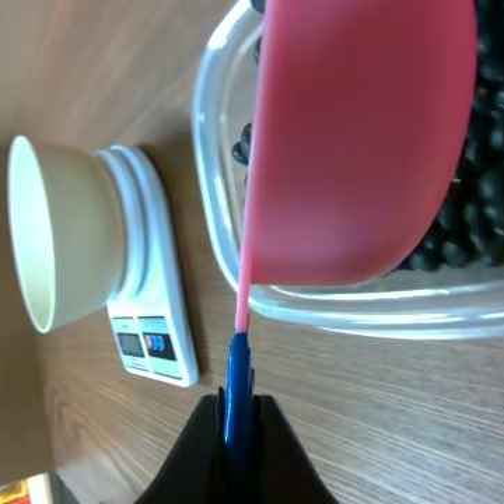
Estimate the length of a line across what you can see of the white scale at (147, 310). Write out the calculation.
True span ≈ 21.2 cm
Edge pixels: (117, 145), (160, 380)
Apparent span = √((160 - 117)² + (380 - 145)²) = 239 px
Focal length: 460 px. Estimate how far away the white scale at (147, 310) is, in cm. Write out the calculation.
Depth = focal length · true span / apparent span = 460 · 21.2 / 239 = 40.8 cm
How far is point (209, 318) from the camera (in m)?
0.356
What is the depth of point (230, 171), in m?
0.192
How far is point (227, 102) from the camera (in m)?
0.188
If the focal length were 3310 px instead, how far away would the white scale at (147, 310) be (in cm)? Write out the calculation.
Depth = focal length · true span / apparent span = 3310 · 21.2 / 239 = 293.6 cm
